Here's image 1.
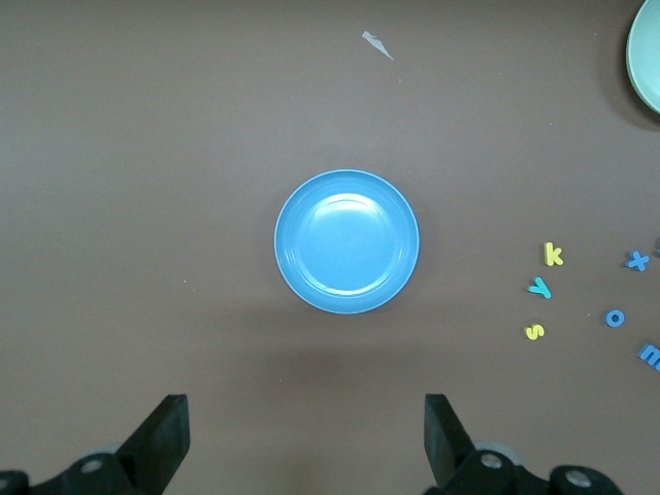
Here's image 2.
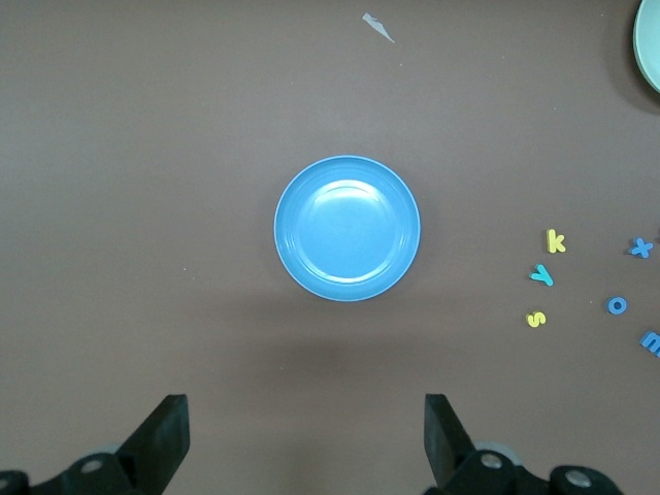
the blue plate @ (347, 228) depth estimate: 0.559 m
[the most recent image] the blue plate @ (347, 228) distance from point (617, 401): 0.469 m
